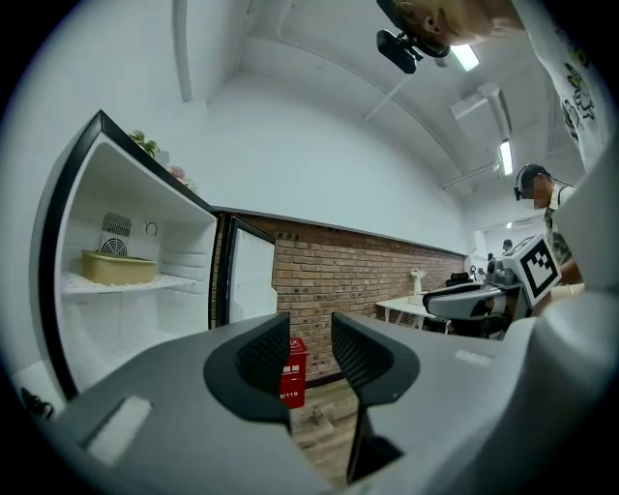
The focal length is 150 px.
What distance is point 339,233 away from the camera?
1294 mm

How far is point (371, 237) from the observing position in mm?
1454

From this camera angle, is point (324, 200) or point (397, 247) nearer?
point (324, 200)

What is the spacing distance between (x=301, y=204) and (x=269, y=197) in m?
0.23

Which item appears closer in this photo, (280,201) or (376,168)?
(280,201)

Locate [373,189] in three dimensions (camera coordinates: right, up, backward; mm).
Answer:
(635, 563, -1364)

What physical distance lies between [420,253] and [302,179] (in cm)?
193.3

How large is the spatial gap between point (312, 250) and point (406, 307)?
3.327 ft

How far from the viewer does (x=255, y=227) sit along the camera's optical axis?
22.59 inches

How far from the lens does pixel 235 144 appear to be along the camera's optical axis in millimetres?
874

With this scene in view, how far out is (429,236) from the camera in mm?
1781

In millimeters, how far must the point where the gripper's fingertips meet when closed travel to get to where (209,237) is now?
423

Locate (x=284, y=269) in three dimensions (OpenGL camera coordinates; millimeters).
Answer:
(-195, -185, -1058)

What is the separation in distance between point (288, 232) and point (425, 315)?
1269 millimetres

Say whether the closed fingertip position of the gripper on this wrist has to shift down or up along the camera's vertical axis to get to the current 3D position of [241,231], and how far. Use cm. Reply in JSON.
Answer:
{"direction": "up", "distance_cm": 9.7}

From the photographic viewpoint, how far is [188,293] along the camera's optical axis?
1.145 feet

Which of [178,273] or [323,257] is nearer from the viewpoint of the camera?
[178,273]

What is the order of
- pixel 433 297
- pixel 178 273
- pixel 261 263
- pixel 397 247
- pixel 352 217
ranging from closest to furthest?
pixel 433 297 → pixel 178 273 → pixel 261 263 → pixel 352 217 → pixel 397 247

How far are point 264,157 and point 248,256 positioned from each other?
0.82 m

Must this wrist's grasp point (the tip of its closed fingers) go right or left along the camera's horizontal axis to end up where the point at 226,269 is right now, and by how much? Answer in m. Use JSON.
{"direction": "left", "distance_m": 0.258}

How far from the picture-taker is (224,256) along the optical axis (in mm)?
394

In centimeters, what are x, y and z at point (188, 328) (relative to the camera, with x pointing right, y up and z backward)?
(-37.7, -25.8, -33.0)

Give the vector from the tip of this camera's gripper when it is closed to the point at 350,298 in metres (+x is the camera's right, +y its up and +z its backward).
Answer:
(0.347, -0.436, -1.139)

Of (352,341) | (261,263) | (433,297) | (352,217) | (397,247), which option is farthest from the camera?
(397,247)

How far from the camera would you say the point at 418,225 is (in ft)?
5.45

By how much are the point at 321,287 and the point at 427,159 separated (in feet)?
9.97

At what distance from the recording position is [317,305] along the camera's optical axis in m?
1.12
